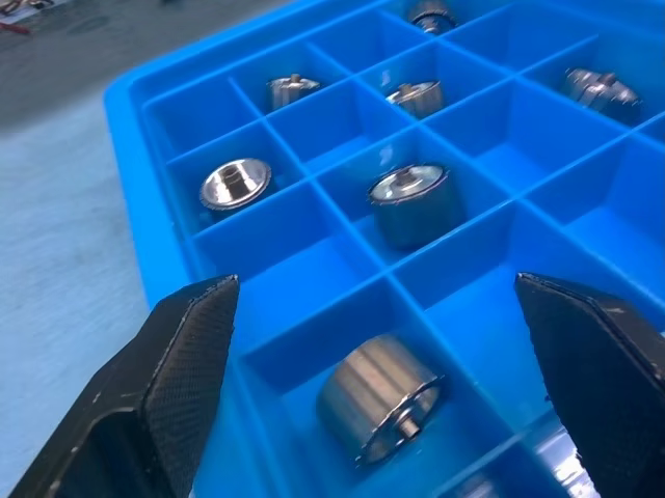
What is the distance between the camera and the metal roller at column 381, row 398?
Answer: About 11.0 centimeters.
At what distance from the camera does the surface at column 622, row 183 appear?
Answer: About 15.6 centimeters.
Looking at this photo, what's the depth of the surface at column 203, row 49?
Answer: About 21.7 centimeters.
Roughly how much farther back than the surface at column 581, row 332 is the surface at column 159, row 249?
Answer: About 5.6 centimeters.
the depth at the surface at column 315, row 220?
Answer: About 17.7 centimeters.
Any idea how far the metal roller at column 381, row 398 is from the surface at column 335, row 130?
Answer: About 15.0 centimeters.
